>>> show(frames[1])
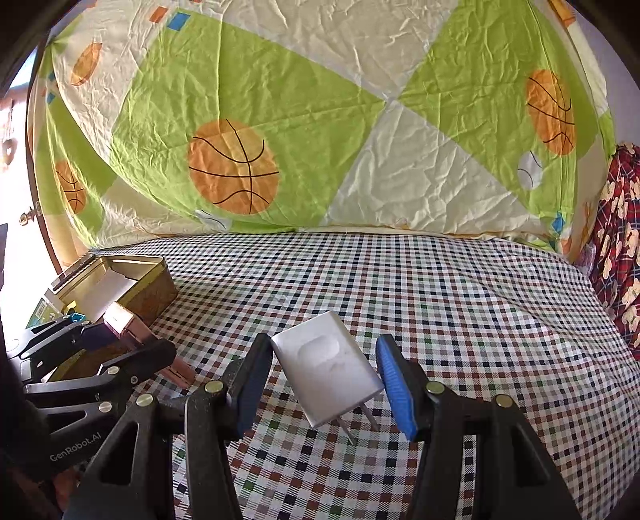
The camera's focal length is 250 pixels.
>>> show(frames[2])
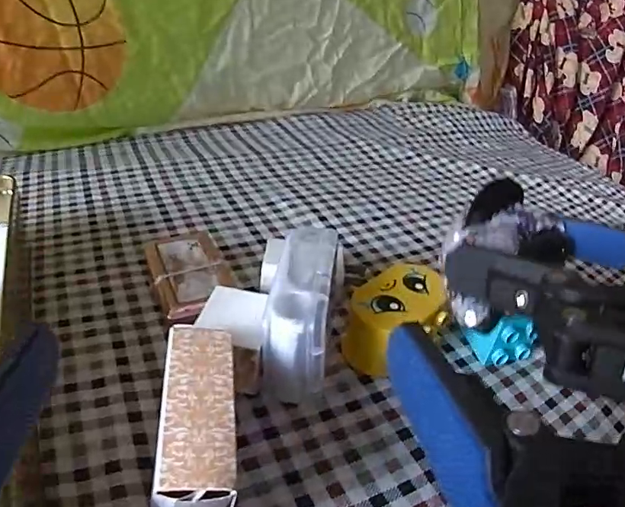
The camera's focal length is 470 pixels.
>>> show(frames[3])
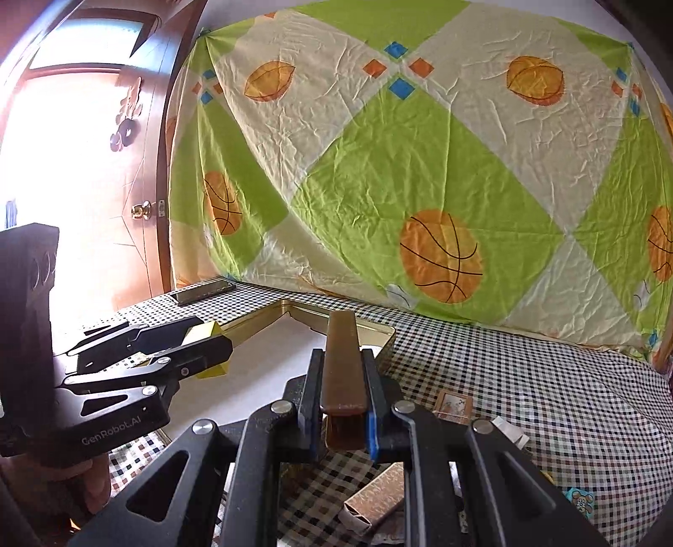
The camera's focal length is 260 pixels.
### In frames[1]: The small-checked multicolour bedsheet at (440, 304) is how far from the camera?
24.0 centimetres

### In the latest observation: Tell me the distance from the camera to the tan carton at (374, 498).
12.3 centimetres

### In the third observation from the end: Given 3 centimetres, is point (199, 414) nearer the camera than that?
no

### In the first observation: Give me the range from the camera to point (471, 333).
20.0 centimetres

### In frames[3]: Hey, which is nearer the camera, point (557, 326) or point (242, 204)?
point (557, 326)

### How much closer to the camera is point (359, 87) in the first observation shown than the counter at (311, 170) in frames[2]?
17.7 centimetres

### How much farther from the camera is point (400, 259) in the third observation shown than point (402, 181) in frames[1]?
12.6 centimetres

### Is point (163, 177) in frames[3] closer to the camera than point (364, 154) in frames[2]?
no

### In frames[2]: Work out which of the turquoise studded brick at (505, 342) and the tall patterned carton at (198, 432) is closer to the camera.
the tall patterned carton

